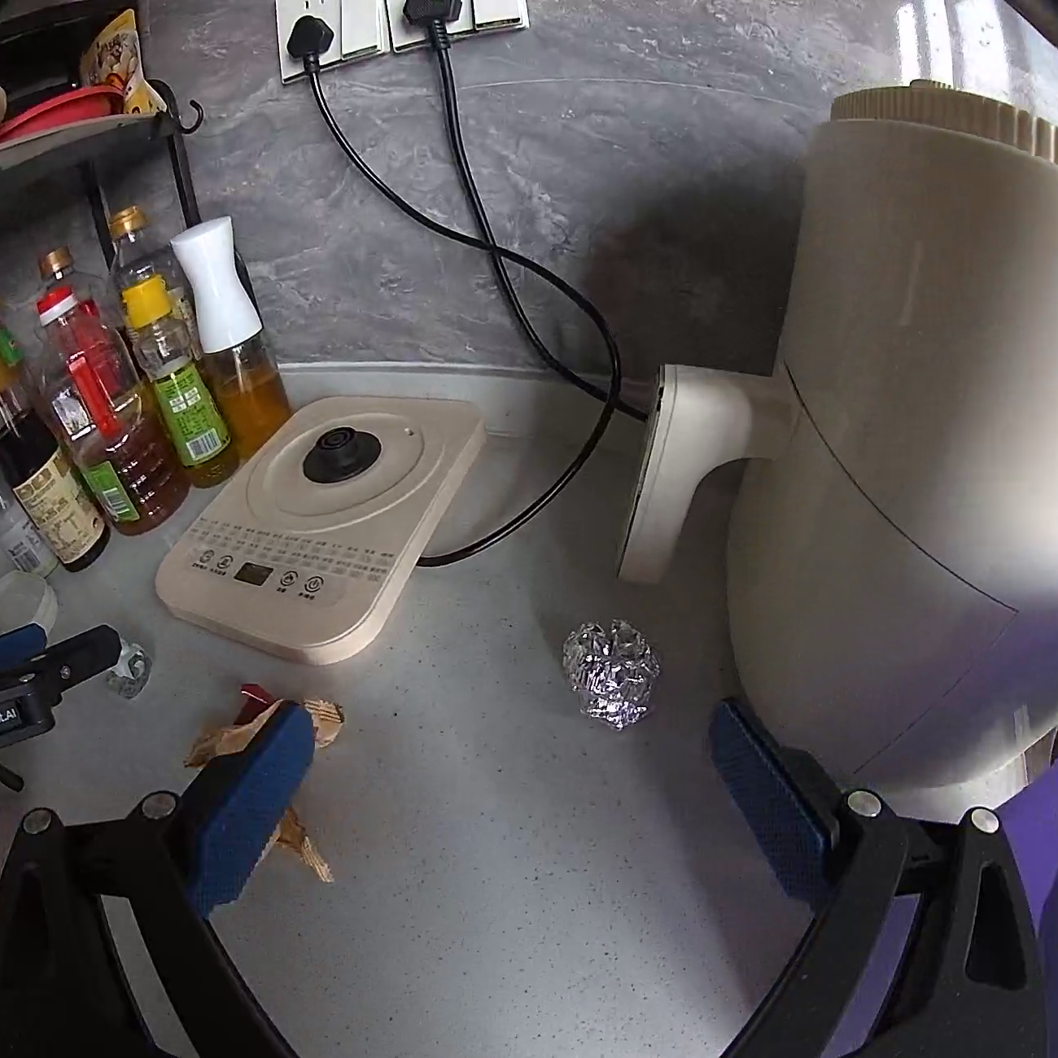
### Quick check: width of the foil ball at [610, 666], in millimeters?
approximately 36 mm

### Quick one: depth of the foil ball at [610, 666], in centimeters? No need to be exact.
approximately 19 cm

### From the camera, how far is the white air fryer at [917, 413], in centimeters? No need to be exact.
approximately 9 cm

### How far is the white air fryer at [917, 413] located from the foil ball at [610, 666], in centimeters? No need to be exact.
approximately 14 cm

